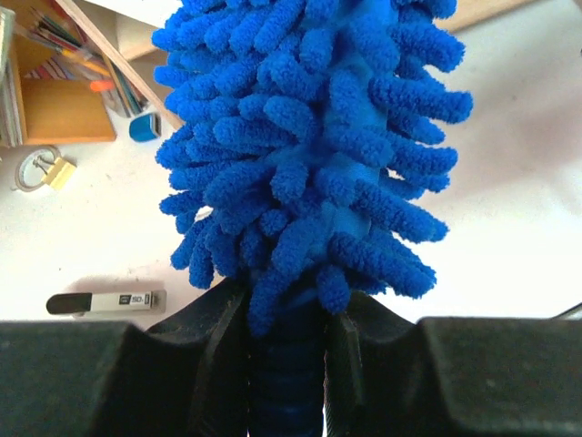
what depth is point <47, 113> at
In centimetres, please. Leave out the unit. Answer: 58
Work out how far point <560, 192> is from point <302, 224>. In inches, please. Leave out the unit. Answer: 18
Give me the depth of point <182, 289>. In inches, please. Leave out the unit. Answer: 20
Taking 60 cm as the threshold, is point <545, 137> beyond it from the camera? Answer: no
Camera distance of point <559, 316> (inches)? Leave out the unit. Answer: 15
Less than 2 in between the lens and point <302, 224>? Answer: no
